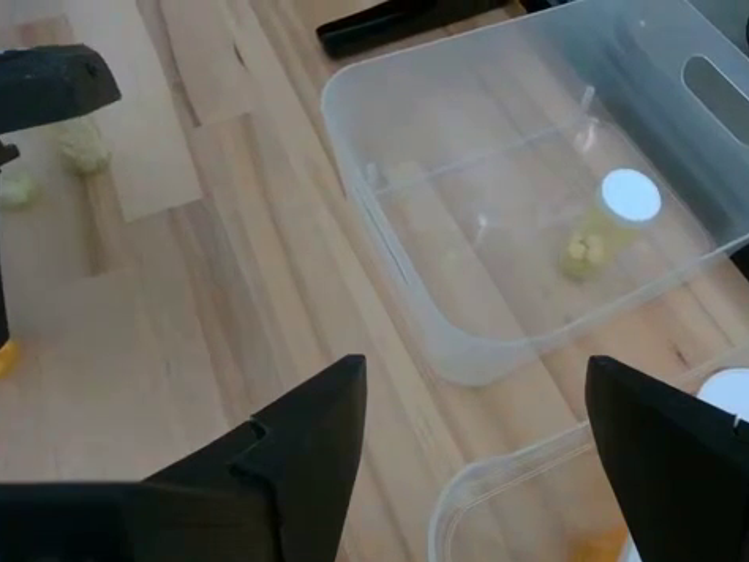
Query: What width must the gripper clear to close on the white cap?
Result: 26 mm
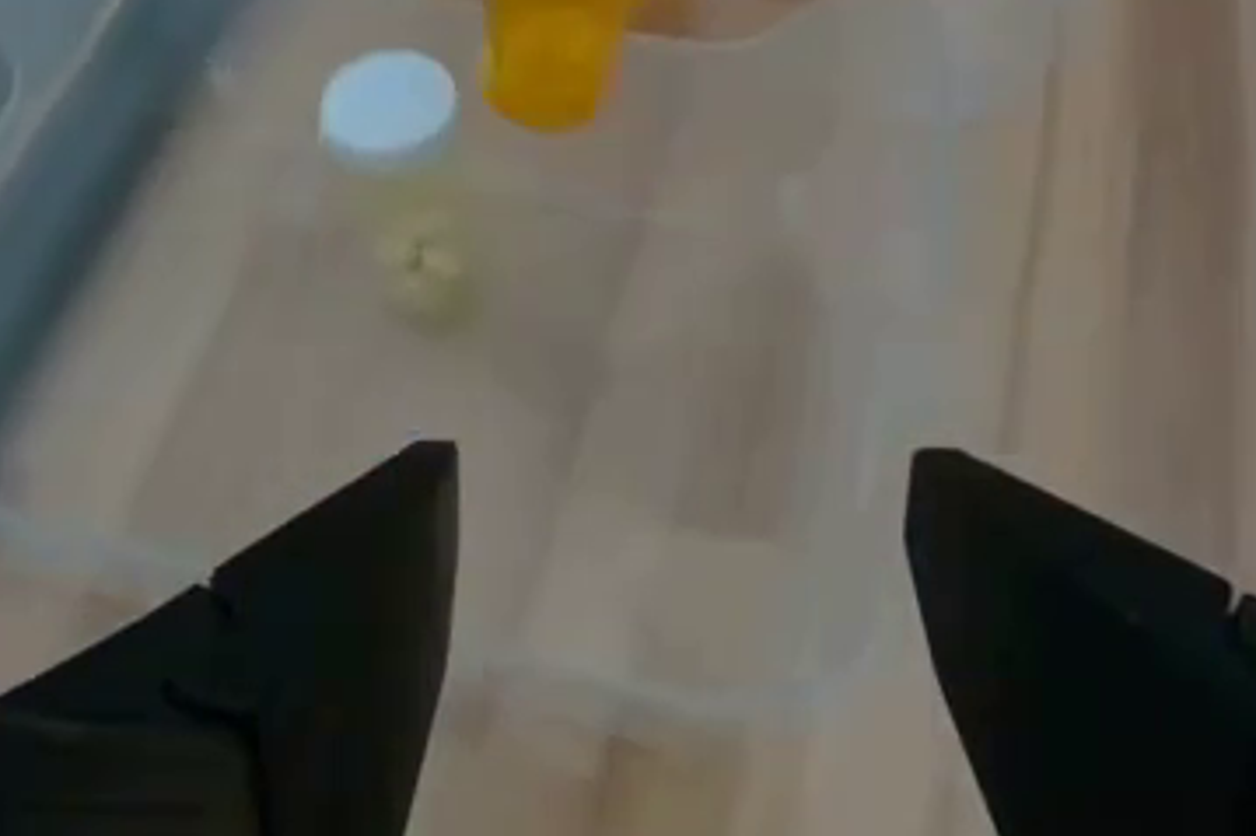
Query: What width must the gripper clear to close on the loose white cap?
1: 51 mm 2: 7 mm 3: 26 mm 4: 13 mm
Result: 3
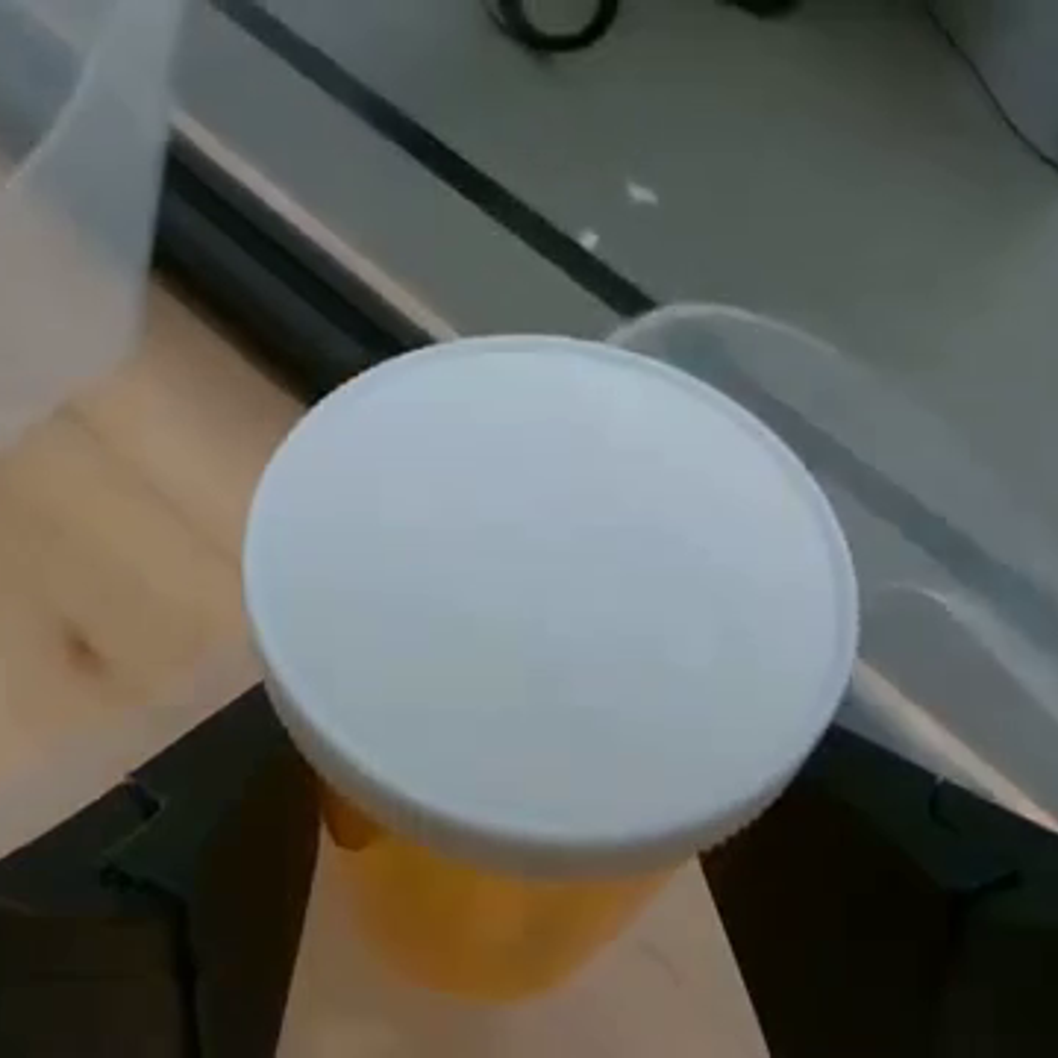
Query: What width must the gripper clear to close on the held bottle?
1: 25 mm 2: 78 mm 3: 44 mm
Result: 3
